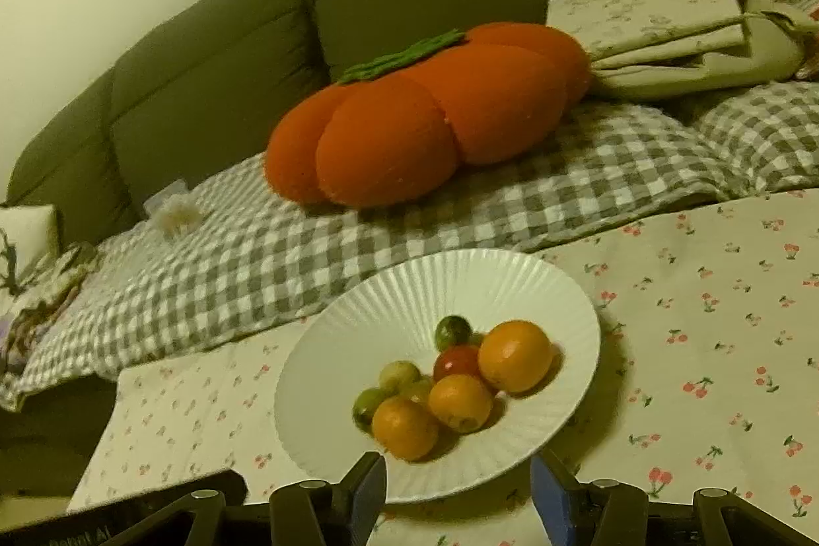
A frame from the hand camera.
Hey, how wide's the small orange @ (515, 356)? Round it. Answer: roughly 4 centimetres
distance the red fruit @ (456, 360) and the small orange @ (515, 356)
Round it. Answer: Somewhere around 4 centimetres.
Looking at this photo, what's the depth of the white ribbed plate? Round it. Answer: 37 centimetres.
